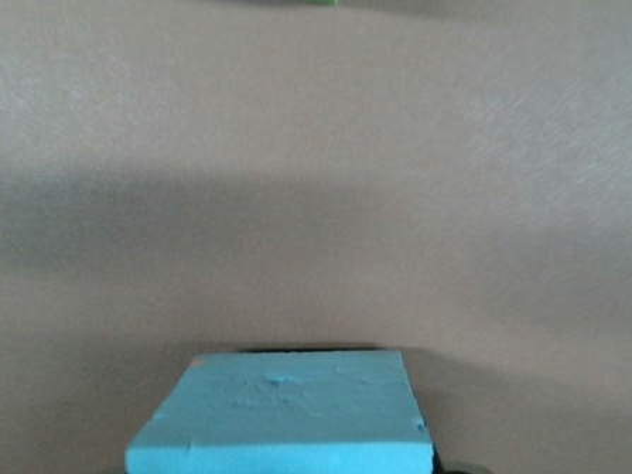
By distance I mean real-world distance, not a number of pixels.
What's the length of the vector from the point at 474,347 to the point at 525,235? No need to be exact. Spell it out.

Four centimetres.

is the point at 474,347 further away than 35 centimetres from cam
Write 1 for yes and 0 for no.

0

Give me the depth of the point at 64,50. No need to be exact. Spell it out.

Eighteen centimetres.

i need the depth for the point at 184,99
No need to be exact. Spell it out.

Seventeen centimetres.

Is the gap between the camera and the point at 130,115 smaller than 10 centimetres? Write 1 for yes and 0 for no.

0

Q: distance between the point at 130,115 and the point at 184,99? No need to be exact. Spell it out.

Two centimetres.

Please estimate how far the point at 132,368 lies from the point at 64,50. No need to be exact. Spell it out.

Eleven centimetres.

